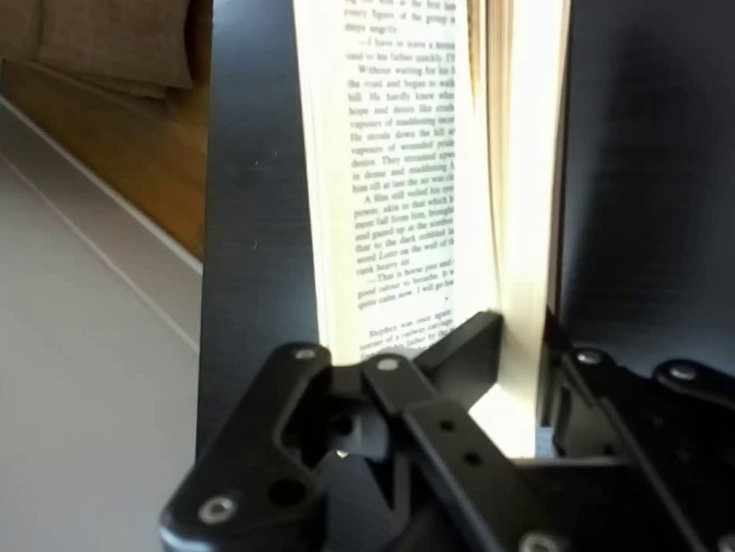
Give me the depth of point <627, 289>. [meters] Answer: 0.237
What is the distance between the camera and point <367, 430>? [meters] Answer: 0.103
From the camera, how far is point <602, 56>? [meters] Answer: 0.242
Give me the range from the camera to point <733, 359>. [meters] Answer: 0.214
